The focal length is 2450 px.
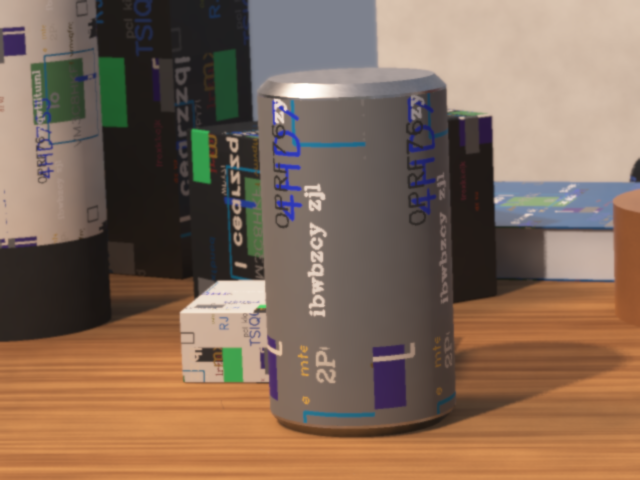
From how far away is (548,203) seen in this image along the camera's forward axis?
1.188 m

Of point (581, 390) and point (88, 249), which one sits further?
point (88, 249)

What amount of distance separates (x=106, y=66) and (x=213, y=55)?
2.02 inches

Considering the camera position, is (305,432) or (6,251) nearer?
(305,432)

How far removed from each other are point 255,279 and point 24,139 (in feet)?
0.371

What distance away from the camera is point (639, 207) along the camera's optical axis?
101.6cm

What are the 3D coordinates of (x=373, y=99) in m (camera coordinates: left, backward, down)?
(-0.018, -0.820, -0.047)

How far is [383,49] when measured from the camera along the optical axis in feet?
7.152

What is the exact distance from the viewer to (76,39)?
1031 mm

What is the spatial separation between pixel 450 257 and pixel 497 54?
1328 mm

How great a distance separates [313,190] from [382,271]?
0.036m

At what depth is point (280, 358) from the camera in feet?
2.788

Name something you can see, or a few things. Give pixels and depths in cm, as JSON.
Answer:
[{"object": "can", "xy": [357, 250], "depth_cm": 82.7}]

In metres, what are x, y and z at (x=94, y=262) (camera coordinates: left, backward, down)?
(0.097, -1.051, 0.010)

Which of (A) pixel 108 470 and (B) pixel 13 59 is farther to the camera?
(B) pixel 13 59

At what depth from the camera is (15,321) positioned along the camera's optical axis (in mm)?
1030

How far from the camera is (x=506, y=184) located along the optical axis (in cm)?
125.8

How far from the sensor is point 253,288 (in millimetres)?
974
